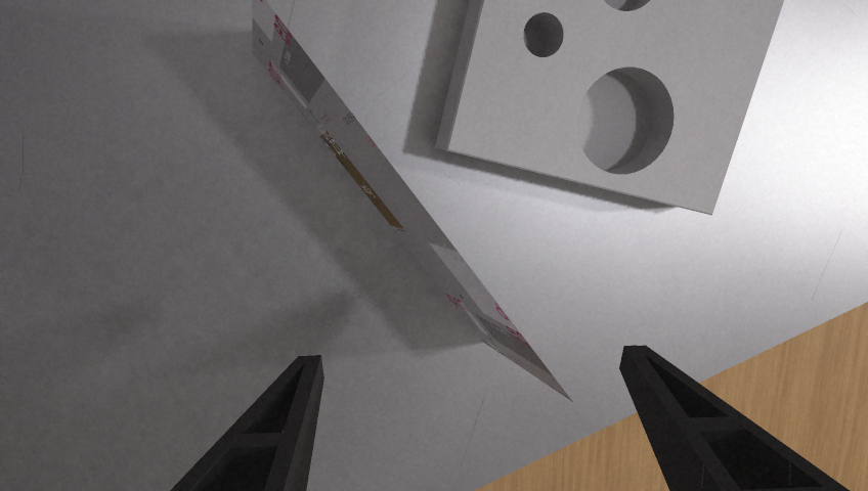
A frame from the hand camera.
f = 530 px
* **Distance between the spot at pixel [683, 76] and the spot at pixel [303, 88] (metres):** 0.111
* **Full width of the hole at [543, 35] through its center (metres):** 0.012
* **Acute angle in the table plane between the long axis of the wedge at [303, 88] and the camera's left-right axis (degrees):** 53
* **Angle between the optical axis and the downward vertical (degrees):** 16
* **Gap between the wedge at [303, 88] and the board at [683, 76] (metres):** 0.016
